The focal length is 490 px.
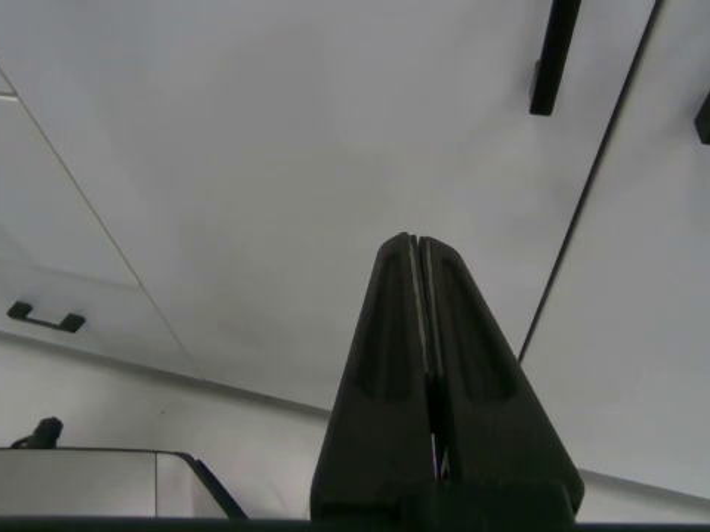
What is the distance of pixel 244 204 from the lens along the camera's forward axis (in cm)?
39.6

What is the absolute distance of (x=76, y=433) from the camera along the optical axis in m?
0.763

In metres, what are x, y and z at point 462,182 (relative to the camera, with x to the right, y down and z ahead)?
(0.074, -0.056, 0.327)

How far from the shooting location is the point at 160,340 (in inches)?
25.25

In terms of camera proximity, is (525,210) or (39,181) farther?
(39,181)

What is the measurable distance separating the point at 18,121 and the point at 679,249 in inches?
19.50

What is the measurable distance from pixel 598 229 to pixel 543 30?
14.9 centimetres

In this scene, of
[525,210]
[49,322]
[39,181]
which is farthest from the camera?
[49,322]

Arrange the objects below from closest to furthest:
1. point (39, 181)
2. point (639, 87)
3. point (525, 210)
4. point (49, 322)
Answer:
point (639, 87), point (525, 210), point (39, 181), point (49, 322)

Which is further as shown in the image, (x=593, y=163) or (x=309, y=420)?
(x=309, y=420)

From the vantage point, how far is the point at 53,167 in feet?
1.366

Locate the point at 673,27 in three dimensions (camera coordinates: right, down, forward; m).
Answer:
(0.154, -0.115, 0.224)

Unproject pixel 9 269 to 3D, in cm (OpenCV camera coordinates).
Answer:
(-40.1, 0.4, 58.5)

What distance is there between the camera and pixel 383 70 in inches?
10.99

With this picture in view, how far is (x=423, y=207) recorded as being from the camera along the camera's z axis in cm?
35.4

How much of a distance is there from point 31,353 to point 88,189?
0.580m

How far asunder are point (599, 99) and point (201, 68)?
23.7cm

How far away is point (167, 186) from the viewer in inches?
15.78

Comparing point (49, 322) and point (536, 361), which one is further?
point (49, 322)

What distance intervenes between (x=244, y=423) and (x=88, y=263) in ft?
1.150

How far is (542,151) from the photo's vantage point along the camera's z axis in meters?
0.294

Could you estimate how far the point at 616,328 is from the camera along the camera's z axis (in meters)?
0.401

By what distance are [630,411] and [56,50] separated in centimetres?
59.4
